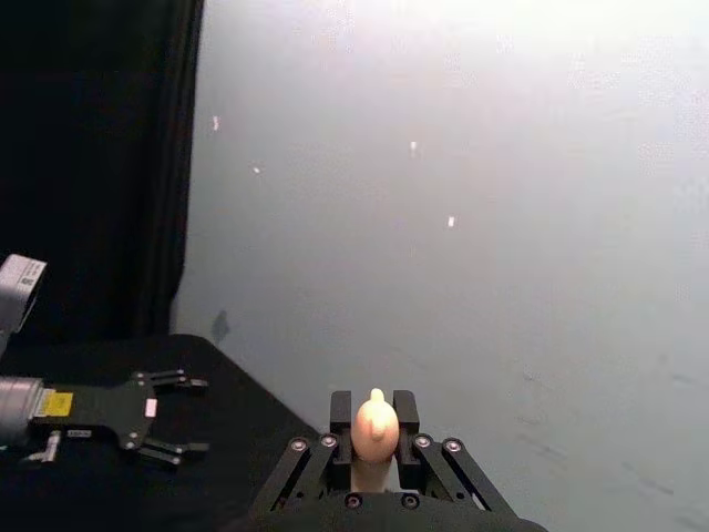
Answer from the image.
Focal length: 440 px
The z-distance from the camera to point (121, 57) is 897 millimetres.
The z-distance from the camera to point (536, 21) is 436 millimetres.
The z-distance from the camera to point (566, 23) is 417 millimetres.
